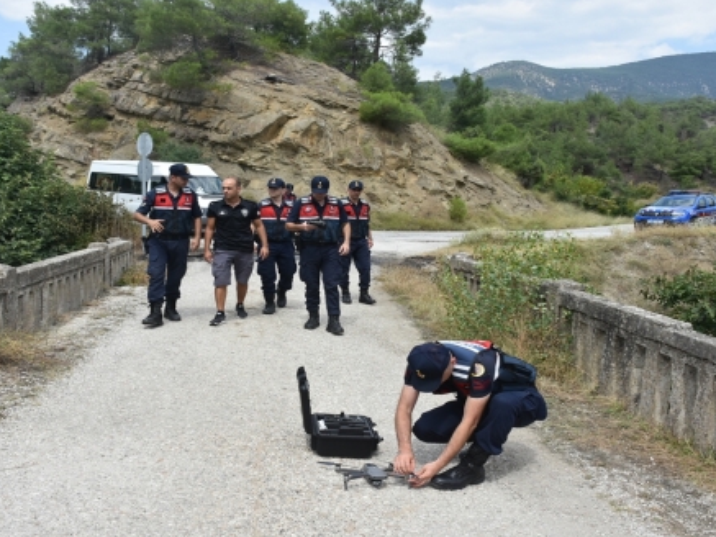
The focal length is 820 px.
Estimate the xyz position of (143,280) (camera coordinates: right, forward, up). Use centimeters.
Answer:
(-379, 1451, -22)

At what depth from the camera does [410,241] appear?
27.0 meters

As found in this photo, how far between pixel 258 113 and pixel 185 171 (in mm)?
28633

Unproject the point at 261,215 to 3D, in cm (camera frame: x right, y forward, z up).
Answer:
(-134, 1139, 74)

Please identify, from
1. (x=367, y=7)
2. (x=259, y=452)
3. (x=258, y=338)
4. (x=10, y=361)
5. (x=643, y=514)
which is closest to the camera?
(x=643, y=514)

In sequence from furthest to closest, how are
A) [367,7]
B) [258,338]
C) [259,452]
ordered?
[367,7]
[258,338]
[259,452]

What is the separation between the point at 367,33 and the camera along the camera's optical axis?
4851 cm

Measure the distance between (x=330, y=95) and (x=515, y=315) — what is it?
33.2 metres

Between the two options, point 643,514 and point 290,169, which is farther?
point 290,169

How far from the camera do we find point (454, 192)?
40.6 meters

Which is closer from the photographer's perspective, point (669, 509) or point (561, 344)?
point (669, 509)

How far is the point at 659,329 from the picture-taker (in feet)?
20.1

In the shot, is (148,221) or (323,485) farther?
(148,221)

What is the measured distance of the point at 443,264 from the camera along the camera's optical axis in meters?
12.9

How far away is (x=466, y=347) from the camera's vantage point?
198 inches

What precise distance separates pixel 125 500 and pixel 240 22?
3847 centimetres

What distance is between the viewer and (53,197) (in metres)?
14.7

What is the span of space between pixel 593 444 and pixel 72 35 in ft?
151

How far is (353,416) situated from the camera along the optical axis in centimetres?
577

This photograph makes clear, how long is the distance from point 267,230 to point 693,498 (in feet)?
24.2

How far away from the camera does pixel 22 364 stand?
25.1 feet

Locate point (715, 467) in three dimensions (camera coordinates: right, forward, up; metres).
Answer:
(2.31, 5.37, -1.29)

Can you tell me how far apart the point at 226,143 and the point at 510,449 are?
33.0 m
